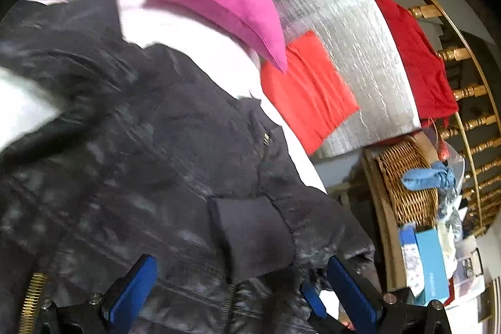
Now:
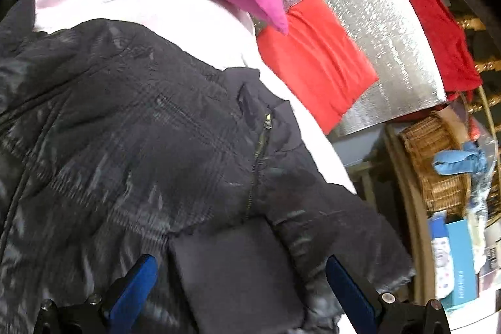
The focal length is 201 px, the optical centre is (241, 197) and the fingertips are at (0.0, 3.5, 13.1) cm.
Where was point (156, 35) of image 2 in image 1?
[198, 67]
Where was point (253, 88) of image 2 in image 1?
[257, 114]
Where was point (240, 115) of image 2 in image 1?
[249, 133]
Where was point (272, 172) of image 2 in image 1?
[269, 175]
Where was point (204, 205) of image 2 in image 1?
[230, 184]
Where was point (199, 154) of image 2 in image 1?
[228, 155]
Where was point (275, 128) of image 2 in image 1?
[271, 145]
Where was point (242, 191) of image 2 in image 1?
[252, 182]
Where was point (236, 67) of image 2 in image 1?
[246, 97]
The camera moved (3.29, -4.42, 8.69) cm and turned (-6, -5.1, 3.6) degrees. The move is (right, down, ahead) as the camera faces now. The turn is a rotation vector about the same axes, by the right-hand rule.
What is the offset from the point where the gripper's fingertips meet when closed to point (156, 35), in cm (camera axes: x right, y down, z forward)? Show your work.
Match in image 1: (198, 67)
Lens distortion: too large to triangulate
Depth ~ 14.6 cm
Right of the camera ~ -9.1 cm
Down from the camera ~ -17.3 cm
From the fingertips = (right, down, depth) - fingertips = (-9.1, -17.3, 14.6) - (0.0, 3.5, 13.1) = (-9.1, -20.8, 1.5) cm
Would the fingertips close on that exact spot? no
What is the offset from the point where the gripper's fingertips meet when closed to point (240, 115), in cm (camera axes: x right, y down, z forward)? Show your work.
Match in image 1: (249, 133)
Lens distortion: small
With the camera's turn undone = (249, 133) rotated by (6, 5.1, -3.6) degrees = (263, 107)
Shift in x = 263 - 240 = 23 px
Pixels from centre = 263 - 241 = 22 px
Depth = (focal length * move right - pixels from centre * move ahead) / shift = (201 * 3.29 - 22 * 8.69) / 23 = (661.29 - 191.18) / 23 = 470.11 / 23 = 20.4 cm
Right of the camera ~ -0.1 cm
Down from the camera ~ -8.9 cm
From the fingertips = (right, down, depth) - fingertips = (-0.1, -8.9, 20.4) - (0.0, 3.5, 13.1) = (-0.1, -12.4, 7.3) cm
Would the fingertips close on that exact spot? no
